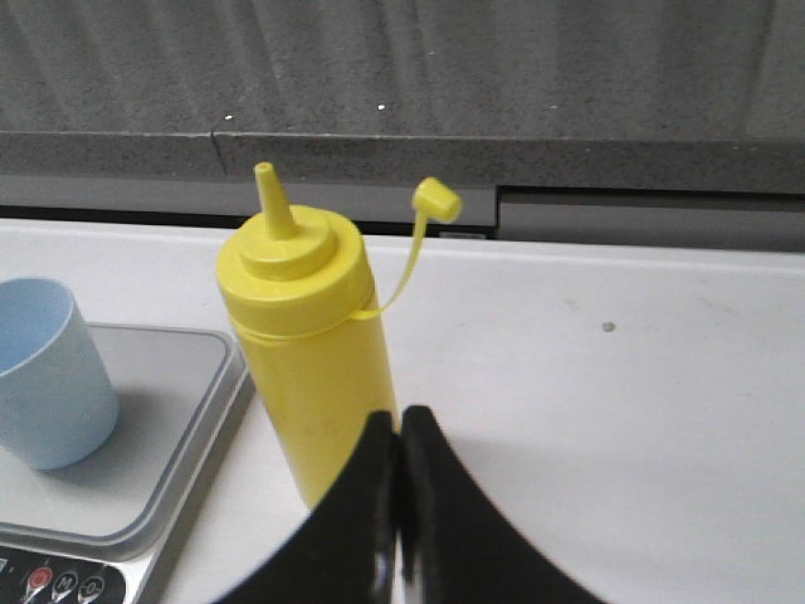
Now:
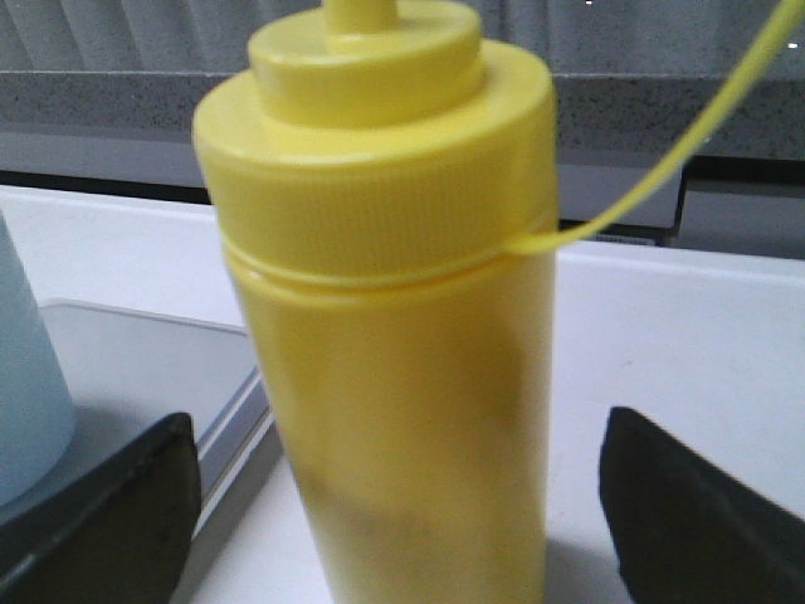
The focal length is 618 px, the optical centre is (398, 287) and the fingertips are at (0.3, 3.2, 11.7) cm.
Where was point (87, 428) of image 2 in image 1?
[126, 405]
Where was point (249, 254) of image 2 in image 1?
[243, 326]
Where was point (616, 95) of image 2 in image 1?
[443, 149]
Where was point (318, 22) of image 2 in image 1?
[264, 228]
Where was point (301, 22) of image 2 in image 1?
[256, 226]
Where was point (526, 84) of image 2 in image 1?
[351, 252]
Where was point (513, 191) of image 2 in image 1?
[350, 295]
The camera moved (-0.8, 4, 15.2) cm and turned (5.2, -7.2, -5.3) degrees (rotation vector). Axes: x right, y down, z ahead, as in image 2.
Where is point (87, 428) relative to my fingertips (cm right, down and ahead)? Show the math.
Match in image 1: (126, 405)
Lens distortion: small
Without the rotation = (126, 405) rotated by (-5.2, 7.2, 5.3) degrees = (198, 436)
Shift in x = 198 - 87 = 111 px
Pixels from centre = 198 - 398 = -200 px
Depth = (focal length * move right - pixels from centre * move ahead) / shift = (618 * (-0.8) - (-200) * 15.2) / 111 = (-494.4 - (-3040)) / 111 = 2545.6 / 111 = 22.9 cm
Right of the camera = (x - centre x) * depth / focal length = (87 - 398) * 22.9 / 618 = -11.5 cm
Down from the camera = (y - centre y) * depth / focal length = (428 - 287) * 22.9 / 618 = 5.2 cm
From the fingertips = (right, down, depth) - fingertips = (-11.5, 5.2, 22.9) - (0.3, 3.2, 11.7) = (-11.8, 2.0, 11.2) cm
Between the fingers? no
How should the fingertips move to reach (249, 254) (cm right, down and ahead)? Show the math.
Match in image 1: (243, 326)
Lens distortion: small
Without the rotation = (243, 326) rotated by (-5.2, 7.2, 5.3) degrees = (317, 370)
Shift in y = 370 - 254 = 116 px
Pixels from centre = 370 - 287 = 83 px
Depth = (focal length * move down - pixels from centre * move ahead) / shift = (618 * 4 - 83 * 15.2) / 116 = (2472 - 1261.6) / 116 = 1210.4 / 116 = 10.4 cm
Right of the camera = (x - centre x) * depth / focal length = (249 - 398) * 10.4 / 618 = -2.5 cm
Down from the camera = (y - centre y) * depth / focal length = (254 - 287) * 10.4 / 618 = -0.6 cm
From the fingertips = (right, down, depth) - fingertips = (-2.5, -0.6, 10.4) - (0.3, 3.2, 11.7) = (-2.8, -3.8, -1.3) cm
Between the fingers? no
